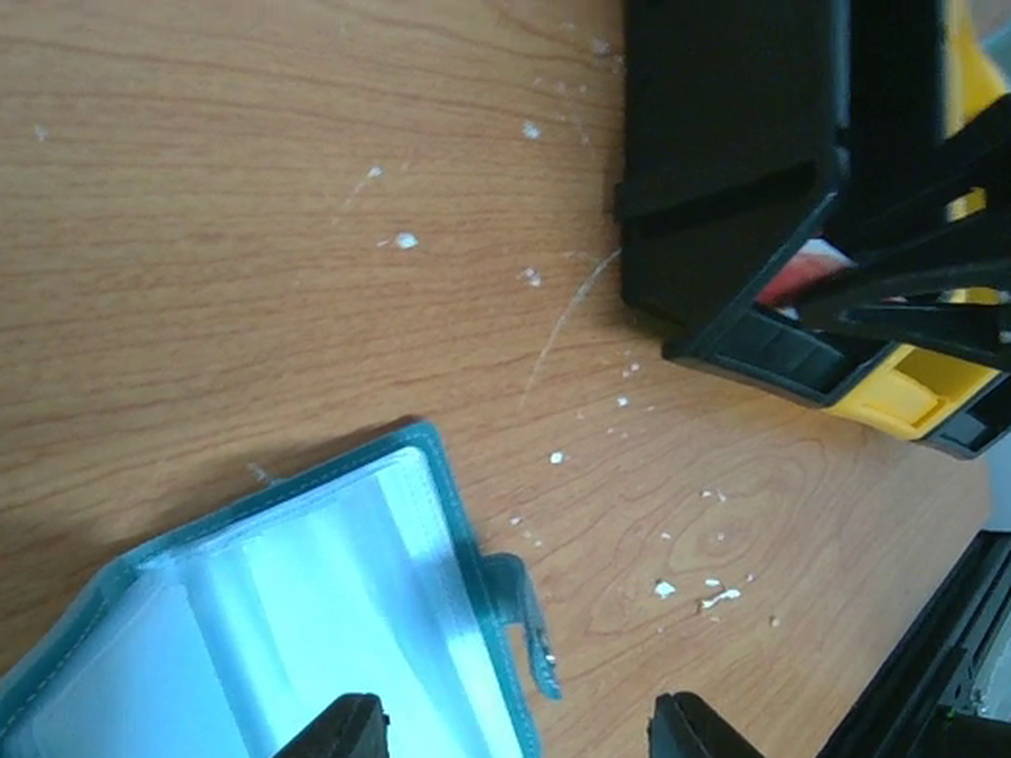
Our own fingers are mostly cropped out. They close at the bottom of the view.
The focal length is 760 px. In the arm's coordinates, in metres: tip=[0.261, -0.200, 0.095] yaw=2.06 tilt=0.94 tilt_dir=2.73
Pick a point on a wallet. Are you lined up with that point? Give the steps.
Wallet: at (342, 583)
Going straight down, the gripper lands at: (251, 675)
Gap right in the image ~ 0.021 m
Gap up in the image ~ 0.016 m
Image right, in the arm's axes = (cos(yaw), sin(yaw)) = (cos(2.06), sin(2.06)) = (-0.470, 0.883)
Image up, in the arm's axes = (-sin(yaw), cos(yaw)) = (-0.883, -0.470)
Move = gap right * image right + gap up * image up = 0.021 * (-0.470, 0.883) + 0.016 * (-0.883, -0.470) = (-0.024, 0.011) m
New position = tip + move = (0.261, -0.200) + (-0.024, 0.011) = (0.237, -0.189) m
Distance to move = sqrt((-0.024)**2 + 0.011**2) = 0.026 m
Lined up (within 0.02 m)? 0.026 >= 0.02, so no
